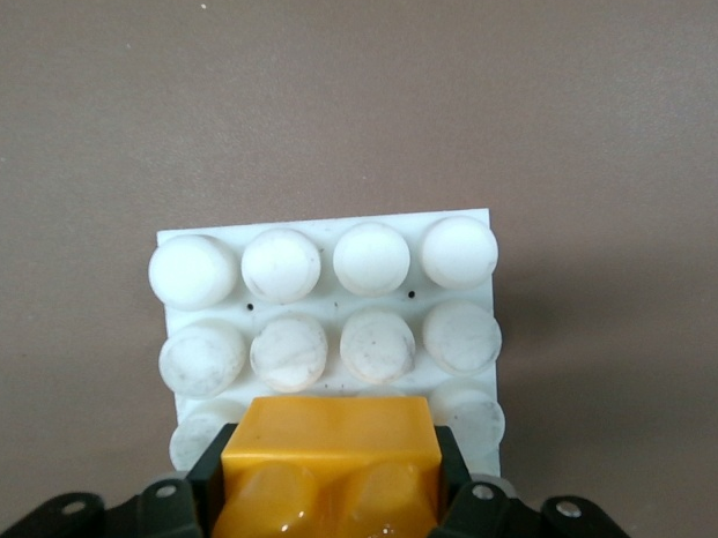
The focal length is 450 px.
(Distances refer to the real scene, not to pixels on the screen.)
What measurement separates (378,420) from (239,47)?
0.462 feet

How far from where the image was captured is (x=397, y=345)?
16.0 cm

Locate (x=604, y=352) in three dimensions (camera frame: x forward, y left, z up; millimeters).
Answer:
(180, -100, -34)

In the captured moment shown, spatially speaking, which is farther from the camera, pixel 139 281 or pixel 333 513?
pixel 139 281

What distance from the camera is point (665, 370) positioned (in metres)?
0.181

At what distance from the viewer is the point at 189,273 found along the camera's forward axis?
0.517ft

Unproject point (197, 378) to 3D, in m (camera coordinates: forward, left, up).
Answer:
(0.159, 0.058, -0.039)

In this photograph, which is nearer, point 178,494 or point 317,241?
point 178,494

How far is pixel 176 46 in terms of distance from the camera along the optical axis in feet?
0.543

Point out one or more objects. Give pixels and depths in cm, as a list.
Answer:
- yellow block (330, 472): 11.8 cm

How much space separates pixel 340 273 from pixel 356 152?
0.156 feet

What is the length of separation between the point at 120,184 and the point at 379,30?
0.113 metres

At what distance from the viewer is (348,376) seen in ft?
0.558

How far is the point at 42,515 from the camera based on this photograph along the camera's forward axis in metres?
0.100

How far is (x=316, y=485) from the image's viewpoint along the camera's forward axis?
0.383ft

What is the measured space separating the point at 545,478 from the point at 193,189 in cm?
18.3

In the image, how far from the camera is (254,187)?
0.171 m
